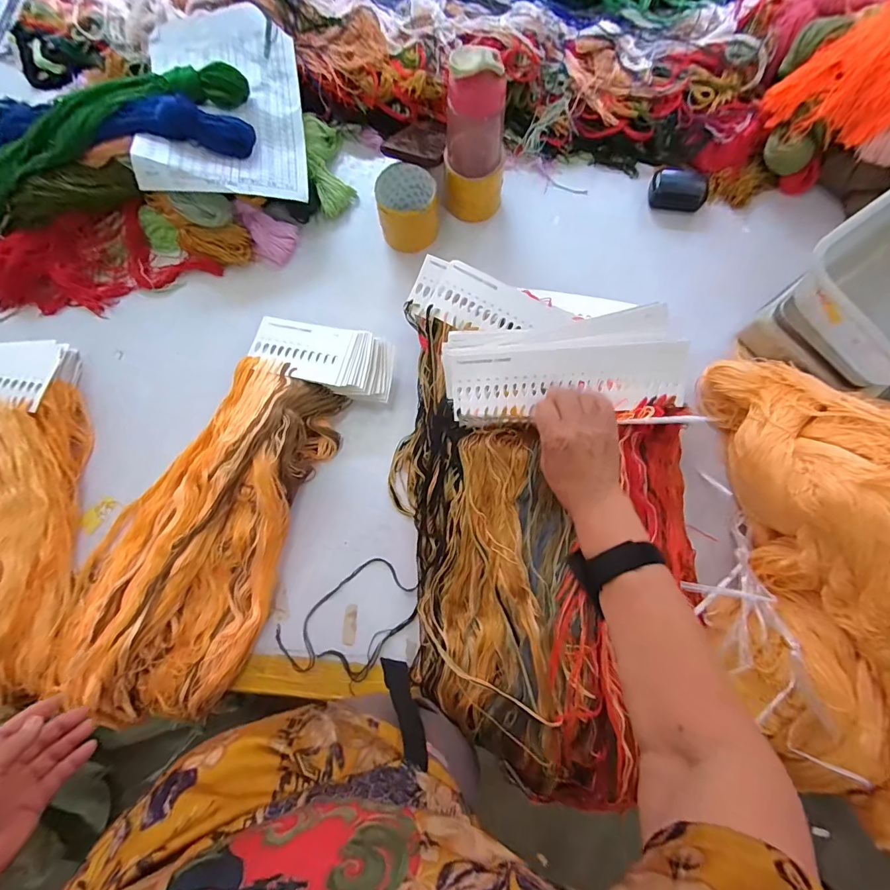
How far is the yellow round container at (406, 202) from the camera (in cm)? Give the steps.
Endpoints: (406, 162), (406, 253)
Real size ≈ 12.6 cm
Size in pixels = 253 − 162 = 91 px
Focal length ≈ 420 px
Distance = focal length × real size / size in pixels = 420 × 12.6 / 91 = 58.2 cm
